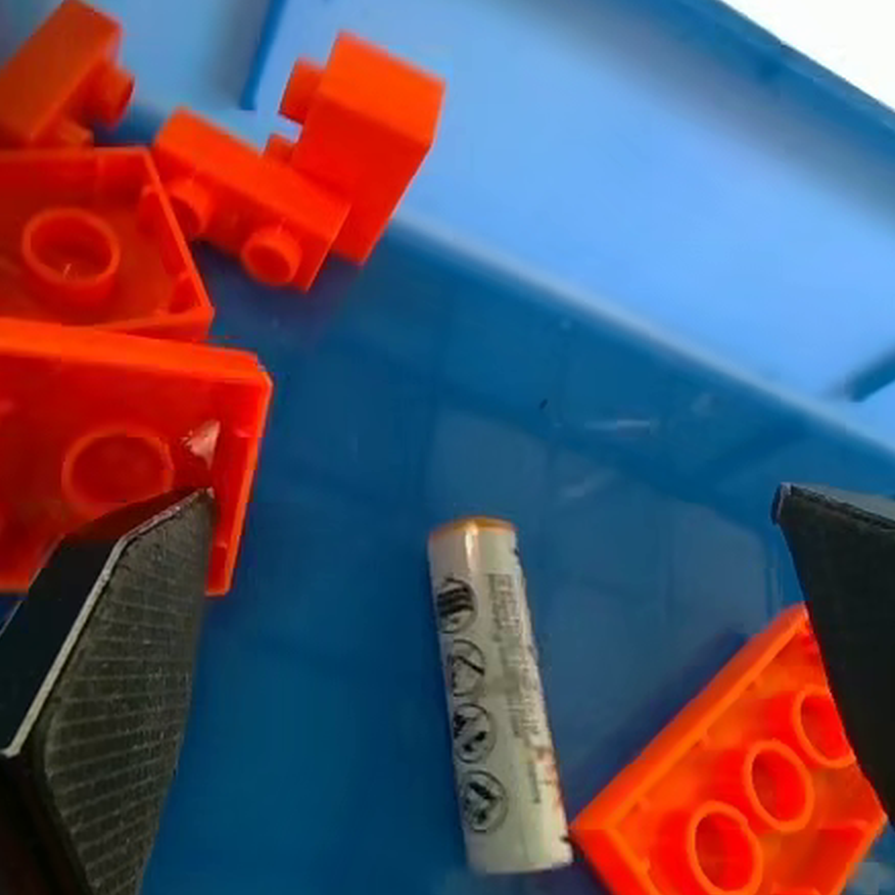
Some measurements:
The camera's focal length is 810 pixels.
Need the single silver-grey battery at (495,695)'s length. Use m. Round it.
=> Around 0.05 m long.
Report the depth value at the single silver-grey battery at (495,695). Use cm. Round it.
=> Somewhere near 12 cm.
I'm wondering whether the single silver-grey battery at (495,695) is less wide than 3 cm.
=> yes
